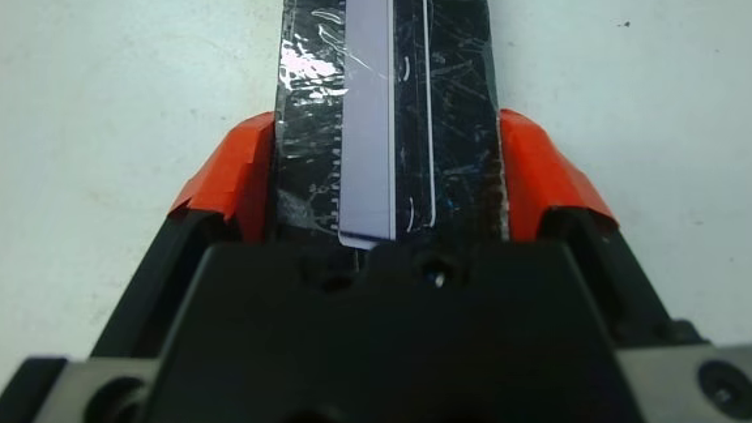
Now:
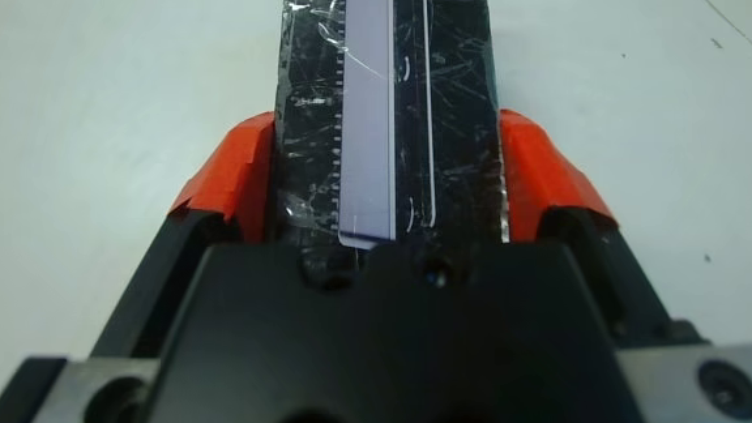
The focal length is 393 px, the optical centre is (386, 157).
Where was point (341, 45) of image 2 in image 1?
moved
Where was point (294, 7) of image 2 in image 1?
moved
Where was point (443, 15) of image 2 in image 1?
moved
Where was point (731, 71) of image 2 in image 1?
out of view
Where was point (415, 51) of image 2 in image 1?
moved
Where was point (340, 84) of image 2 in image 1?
moved
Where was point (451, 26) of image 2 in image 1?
moved
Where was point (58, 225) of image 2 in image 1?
out of view
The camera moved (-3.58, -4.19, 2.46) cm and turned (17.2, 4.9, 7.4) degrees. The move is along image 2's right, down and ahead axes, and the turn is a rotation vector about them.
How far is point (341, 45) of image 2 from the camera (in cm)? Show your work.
In image 1: it moved, so can't triangulate
Depth by eye ≈ 11.5 cm
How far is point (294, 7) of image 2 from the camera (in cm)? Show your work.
In image 1: it moved, so can't triangulate
Depth by eye ≈ 12.0 cm
